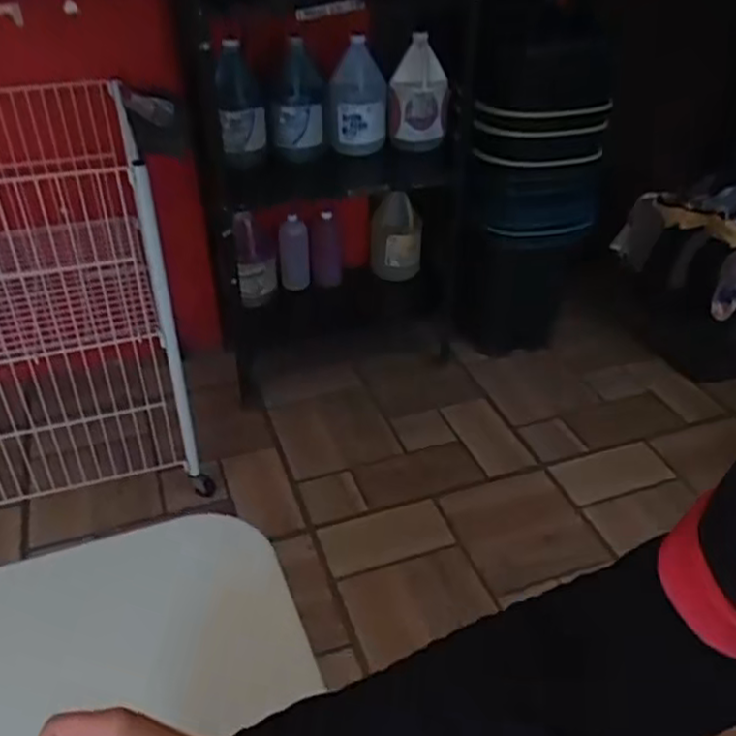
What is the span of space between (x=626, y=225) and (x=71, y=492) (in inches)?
70.67

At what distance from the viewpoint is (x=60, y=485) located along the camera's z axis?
1523 millimetres

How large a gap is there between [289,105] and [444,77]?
0.403 meters

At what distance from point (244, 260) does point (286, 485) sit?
0.594 m

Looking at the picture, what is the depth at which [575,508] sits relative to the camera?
169.4 centimetres

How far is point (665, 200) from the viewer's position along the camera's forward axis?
2.150 meters

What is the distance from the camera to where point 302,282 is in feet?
6.528

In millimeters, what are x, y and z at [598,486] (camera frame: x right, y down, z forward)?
(569, 292, 1738)

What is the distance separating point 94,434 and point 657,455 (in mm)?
1401

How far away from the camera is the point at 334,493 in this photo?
1639 millimetres

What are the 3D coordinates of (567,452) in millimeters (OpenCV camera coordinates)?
(517, 219, 1824)

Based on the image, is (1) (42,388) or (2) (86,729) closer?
(2) (86,729)

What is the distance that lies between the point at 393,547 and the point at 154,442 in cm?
59.1

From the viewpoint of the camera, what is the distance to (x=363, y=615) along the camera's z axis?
1.387m

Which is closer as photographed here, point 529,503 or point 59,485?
point 59,485

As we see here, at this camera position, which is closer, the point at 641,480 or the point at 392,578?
the point at 392,578

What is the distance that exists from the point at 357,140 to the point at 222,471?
86.2 centimetres

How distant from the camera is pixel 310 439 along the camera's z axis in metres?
2.058

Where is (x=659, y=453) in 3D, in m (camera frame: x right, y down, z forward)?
(0.772, 0.227, 1.870)

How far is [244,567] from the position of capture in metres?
0.601

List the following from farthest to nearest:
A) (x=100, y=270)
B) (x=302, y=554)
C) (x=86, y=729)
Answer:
1. (x=302, y=554)
2. (x=100, y=270)
3. (x=86, y=729)

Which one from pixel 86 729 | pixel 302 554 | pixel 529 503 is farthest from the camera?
pixel 529 503

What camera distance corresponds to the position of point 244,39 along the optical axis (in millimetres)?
1578
